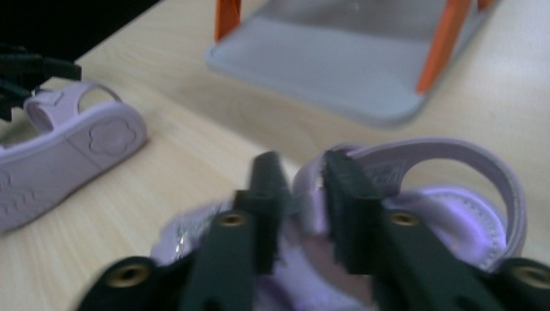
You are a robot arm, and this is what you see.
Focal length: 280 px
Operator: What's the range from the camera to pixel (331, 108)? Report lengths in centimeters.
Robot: About 22.2cm.
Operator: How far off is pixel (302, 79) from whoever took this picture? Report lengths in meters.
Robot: Approximately 0.247m.
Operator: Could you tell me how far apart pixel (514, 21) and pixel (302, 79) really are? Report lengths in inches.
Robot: I'd say 6.8in.
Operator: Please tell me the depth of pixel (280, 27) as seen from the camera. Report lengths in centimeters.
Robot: The camera is 31.4cm from pixel (280, 27).
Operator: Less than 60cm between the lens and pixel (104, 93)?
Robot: yes
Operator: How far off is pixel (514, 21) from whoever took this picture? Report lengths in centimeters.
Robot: Looks like 22.5cm.
